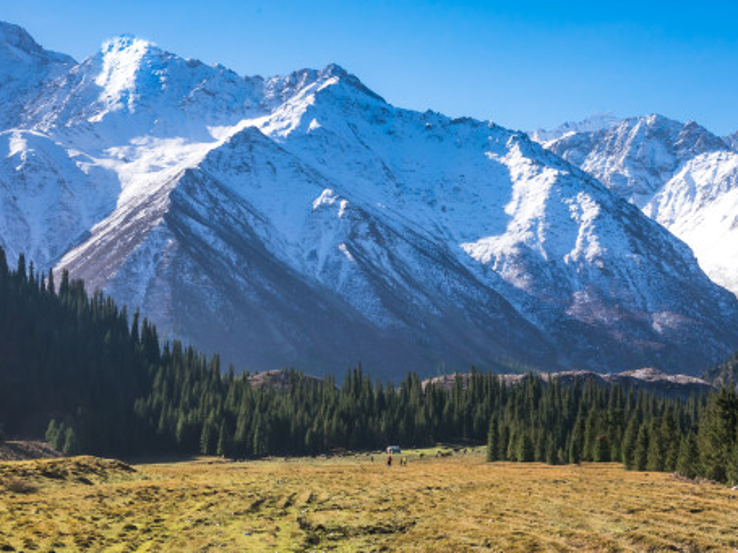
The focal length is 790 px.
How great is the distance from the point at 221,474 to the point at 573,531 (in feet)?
172

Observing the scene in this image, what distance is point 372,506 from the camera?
126 feet

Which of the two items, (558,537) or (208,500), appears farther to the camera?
(208,500)

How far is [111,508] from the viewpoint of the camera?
1579 inches

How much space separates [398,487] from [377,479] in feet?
33.4

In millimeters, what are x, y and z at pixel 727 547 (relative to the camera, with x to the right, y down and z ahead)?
(9875, 7511, 20690)

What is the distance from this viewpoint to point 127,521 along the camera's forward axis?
35602 mm

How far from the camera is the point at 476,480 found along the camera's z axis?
5550 centimetres

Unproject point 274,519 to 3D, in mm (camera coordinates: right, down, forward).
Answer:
(-4082, 10912, 36142)

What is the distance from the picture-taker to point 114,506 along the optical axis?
134 feet

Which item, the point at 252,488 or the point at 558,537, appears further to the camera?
the point at 252,488

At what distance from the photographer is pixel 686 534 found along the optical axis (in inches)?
883

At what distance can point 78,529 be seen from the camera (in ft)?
105

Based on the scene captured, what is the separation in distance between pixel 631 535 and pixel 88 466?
2110 inches

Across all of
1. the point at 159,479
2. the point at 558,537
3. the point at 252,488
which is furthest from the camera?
the point at 159,479

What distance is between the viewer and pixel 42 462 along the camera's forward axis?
62.2 metres

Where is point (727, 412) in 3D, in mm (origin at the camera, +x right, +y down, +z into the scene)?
(35242, 13528, 73766)

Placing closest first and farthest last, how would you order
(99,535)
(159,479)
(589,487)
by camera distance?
1. (99,535)
2. (589,487)
3. (159,479)

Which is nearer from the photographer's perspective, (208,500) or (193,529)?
(193,529)

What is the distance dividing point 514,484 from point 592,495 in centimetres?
1228

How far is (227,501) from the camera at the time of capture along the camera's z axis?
43104 mm

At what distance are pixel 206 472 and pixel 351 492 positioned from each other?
3604cm

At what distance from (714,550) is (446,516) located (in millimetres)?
13600
